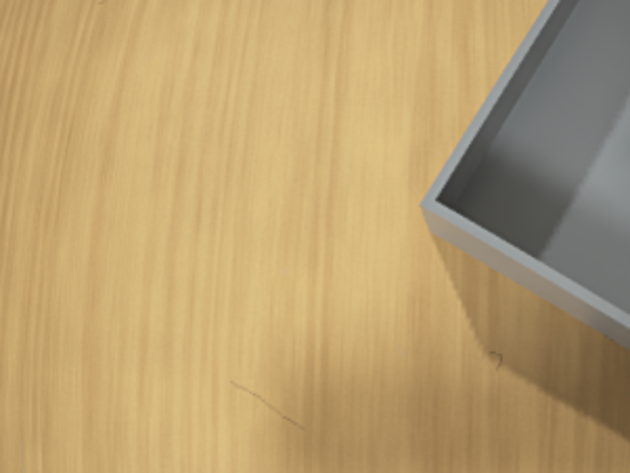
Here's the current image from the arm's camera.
<question>Is pixel (384, 453) in excess of 100 mm from the lens? (Y/N)</question>
<answer>Y.</answer>
<question>What's the distance from my viewpoint to pixel (564, 95)?</question>
<answer>152 mm.</answer>
<question>Guess how far pixel (155, 218) is from the lens.</question>
<answer>178 mm.</answer>
<question>How far does pixel (446, 423) lie from the point of view of this shot?</question>
<answer>147 mm.</answer>
<question>Of pixel (402, 394) and pixel (176, 21), which has the smaller depth?</question>
<answer>Pixel (402, 394).</answer>
<question>Depth of pixel (300, 166) from the viewer?</question>
<answer>169 mm.</answer>
